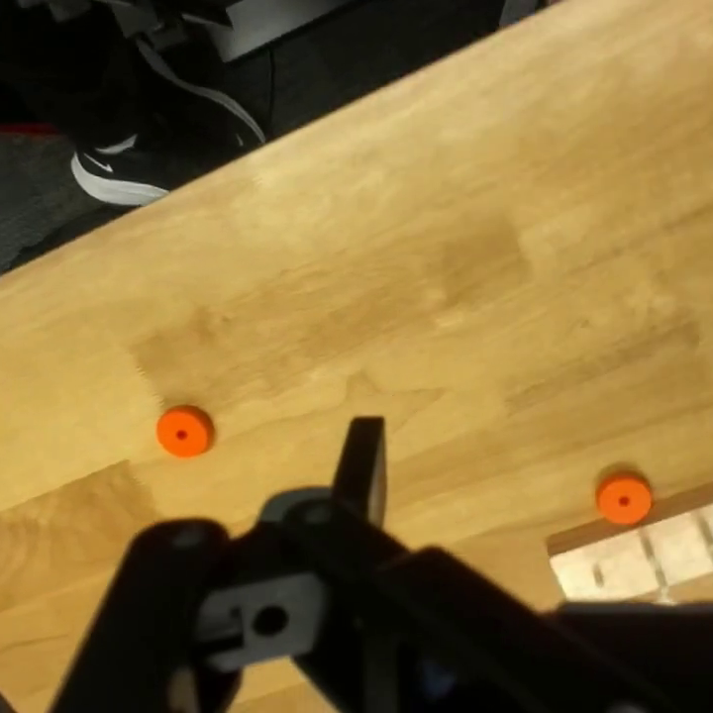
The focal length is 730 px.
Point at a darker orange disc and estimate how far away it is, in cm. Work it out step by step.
Location: (186, 429)
Edge pixels: (156, 431), (213, 431)
Size in pixels = 213 - 156 = 57 px
True size: about 3.9 cm
Depth = focal length * true size / size in pixels = 730 * 3.9 / 57 = 49.9 cm
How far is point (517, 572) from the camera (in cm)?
53.5
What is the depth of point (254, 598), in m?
0.11
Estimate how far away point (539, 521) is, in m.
0.52
